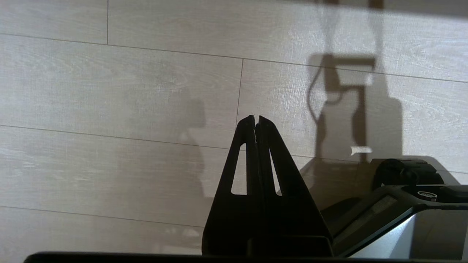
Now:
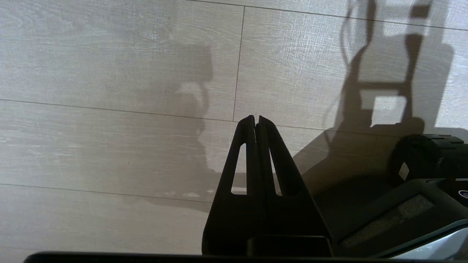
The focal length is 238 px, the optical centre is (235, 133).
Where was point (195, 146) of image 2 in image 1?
[200, 171]
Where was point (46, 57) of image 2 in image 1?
[85, 95]
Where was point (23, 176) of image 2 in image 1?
[41, 200]
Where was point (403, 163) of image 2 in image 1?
[382, 183]
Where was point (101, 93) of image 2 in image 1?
[124, 124]
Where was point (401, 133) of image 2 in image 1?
[378, 160]
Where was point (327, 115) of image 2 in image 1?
[313, 144]
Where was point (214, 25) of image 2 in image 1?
[220, 72]
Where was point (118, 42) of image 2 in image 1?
[144, 84]
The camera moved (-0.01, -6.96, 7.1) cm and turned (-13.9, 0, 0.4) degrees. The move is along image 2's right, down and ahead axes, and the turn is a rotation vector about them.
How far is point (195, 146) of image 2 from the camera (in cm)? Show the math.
Match in image 1: (200, 171)
Lens distortion: small
Without the rotation = (200, 171) rotated by (13.9, 0, -0.4) degrees = (200, 113)
Disparity in y = 113 − 146 = -33 px
Pixels from centre = 113 − 133 = -20 px
Depth = (focal length × move down − pixels from centre × move ahead) ÷ disparity = (238 × (-6.96) − (-20) × 7.1) ÷ (-33) = (-1656.48 − (-142)) ÷ (-33) = -1514.48 ÷ (-33) = 45.9 cm
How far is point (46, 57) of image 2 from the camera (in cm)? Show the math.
Match in image 1: (85, 95)
Lens distortion: small
Without the rotation = (85, 95) rotated by (13.9, 0, -0.4) degrees = (74, 33)
Disparity in x = 74 − 46 = 28 px
Pixels from centre = 74 − 235 = -161 px
Depth = (focal length × move right − pixels from centre × move ahead) ÷ disparity = (238 × (-0.01) − (-161) × 7.1) ÷ 28 = (-2.38 − (-1143.1)) ÷ 28 = 1140.72 ÷ 28 = 40.7 cm
